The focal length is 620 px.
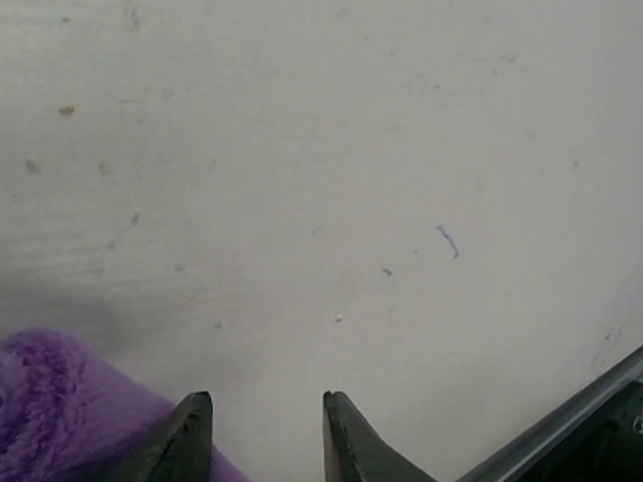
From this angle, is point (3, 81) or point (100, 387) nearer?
point (100, 387)

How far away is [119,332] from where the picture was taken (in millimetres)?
173

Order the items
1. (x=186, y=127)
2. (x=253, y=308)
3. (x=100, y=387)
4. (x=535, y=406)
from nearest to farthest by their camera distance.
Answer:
(x=100, y=387)
(x=186, y=127)
(x=253, y=308)
(x=535, y=406)

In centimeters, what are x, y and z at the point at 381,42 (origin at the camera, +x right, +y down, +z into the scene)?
(2.3, -7.5, 24.3)

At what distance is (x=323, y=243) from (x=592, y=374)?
1.163 ft

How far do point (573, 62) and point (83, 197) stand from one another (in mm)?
314

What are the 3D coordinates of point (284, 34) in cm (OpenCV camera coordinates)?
(-1.2, -6.6, 20.6)

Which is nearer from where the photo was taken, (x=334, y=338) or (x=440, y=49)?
(x=334, y=338)

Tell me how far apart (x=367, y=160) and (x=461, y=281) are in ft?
0.326

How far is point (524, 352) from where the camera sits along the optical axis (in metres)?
0.385

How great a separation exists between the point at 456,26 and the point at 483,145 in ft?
0.195

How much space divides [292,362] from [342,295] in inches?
1.36

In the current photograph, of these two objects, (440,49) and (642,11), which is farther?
(642,11)

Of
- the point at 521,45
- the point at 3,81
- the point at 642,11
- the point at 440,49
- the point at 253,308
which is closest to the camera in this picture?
the point at 3,81

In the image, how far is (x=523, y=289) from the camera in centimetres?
37.0

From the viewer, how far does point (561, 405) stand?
0.445 meters

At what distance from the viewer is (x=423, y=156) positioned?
0.896 ft

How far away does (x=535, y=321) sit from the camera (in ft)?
1.283

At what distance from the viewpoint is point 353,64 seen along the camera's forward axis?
23.3cm

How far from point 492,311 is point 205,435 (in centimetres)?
24.7

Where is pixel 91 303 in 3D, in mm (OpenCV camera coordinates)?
(-62, 17, 165)

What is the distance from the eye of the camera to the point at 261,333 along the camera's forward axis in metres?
0.214

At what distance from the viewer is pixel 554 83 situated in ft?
1.178
